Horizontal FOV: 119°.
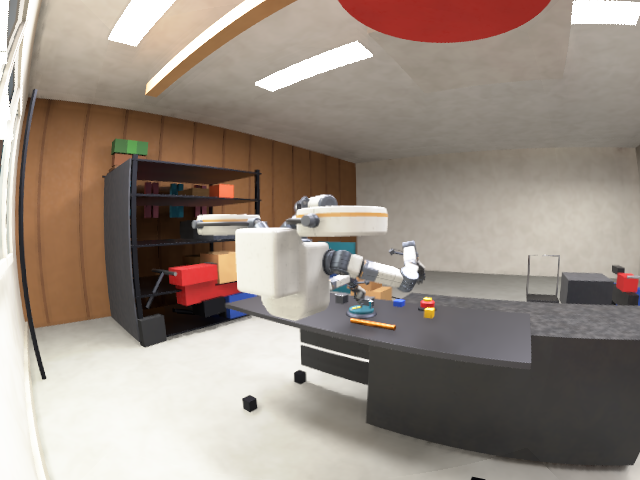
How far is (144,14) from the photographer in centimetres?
201.8

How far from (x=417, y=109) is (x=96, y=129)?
5.55 m

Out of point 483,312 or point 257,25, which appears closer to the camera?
point 483,312

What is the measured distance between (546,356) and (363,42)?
11.213 feet

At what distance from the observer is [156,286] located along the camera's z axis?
11.181 ft

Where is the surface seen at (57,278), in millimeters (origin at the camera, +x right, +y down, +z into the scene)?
(-3978, 583, 3430)

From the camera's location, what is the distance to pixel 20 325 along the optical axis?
2.31 meters

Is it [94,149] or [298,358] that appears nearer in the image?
[298,358]

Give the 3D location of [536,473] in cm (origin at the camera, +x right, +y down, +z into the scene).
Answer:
(124.0, 133.7, 107.6)

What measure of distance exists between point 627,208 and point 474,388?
8.38 m

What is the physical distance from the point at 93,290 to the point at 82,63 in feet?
11.02

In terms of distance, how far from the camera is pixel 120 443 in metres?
1.42

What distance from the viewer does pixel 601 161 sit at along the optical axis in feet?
18.25

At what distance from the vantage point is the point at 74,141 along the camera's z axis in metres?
3.55

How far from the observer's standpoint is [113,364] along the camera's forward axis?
2.55m

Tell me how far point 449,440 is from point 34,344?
350.2 centimetres

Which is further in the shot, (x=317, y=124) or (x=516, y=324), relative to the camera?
(x=317, y=124)

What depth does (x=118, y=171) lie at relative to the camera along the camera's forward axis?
333.5cm

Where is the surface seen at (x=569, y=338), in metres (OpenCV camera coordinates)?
(1.219, 0.481, 1.097)

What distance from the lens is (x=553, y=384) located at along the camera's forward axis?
1129 millimetres

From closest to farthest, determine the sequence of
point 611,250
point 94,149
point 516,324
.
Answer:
point 516,324
point 94,149
point 611,250

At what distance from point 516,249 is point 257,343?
731.4 centimetres

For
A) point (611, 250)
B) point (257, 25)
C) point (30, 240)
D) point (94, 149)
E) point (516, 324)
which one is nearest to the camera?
point (516, 324)
